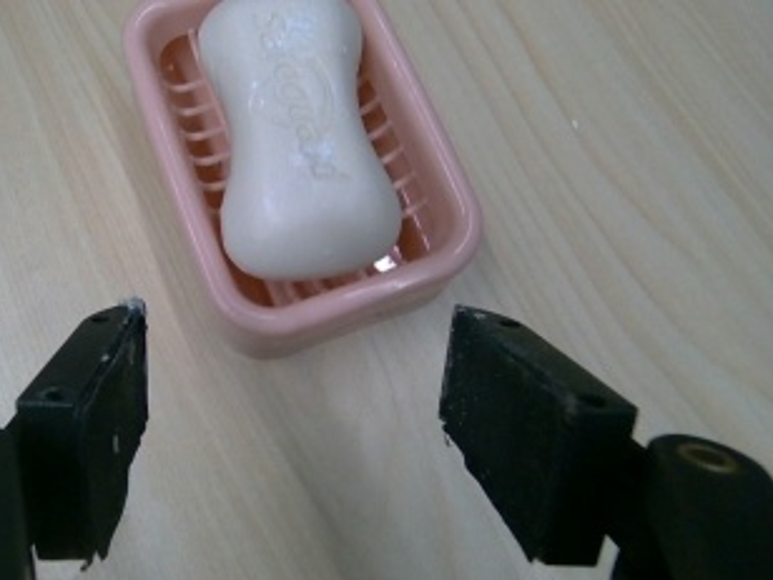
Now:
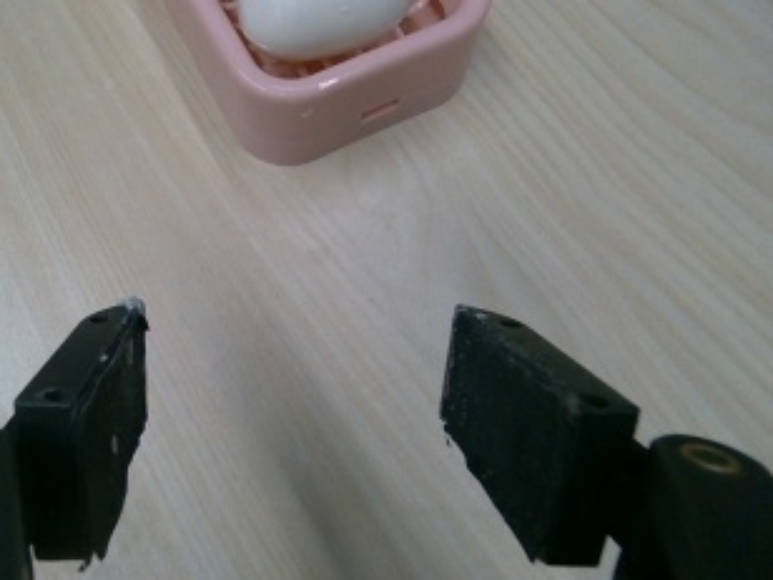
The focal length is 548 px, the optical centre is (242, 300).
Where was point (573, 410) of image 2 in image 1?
on the gripper
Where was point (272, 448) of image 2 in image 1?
out of view
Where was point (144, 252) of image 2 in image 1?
hidden
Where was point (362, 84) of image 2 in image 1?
[341, 315]
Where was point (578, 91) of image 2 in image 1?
[557, 306]
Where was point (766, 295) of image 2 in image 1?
hidden
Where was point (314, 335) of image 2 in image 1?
[268, 547]
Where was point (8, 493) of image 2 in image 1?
on the gripper
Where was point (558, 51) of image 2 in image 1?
[544, 258]
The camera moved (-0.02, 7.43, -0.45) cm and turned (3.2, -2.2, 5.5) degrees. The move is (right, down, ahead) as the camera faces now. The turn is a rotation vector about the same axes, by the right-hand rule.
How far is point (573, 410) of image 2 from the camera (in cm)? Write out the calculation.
Same point in image 1: it moves with the camera, so can't triangulate
Depth ≈ 6.7 cm
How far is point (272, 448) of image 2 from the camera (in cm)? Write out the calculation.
Same point in image 1: out of view, so can't triangulate
Depth ≈ 16.0 cm
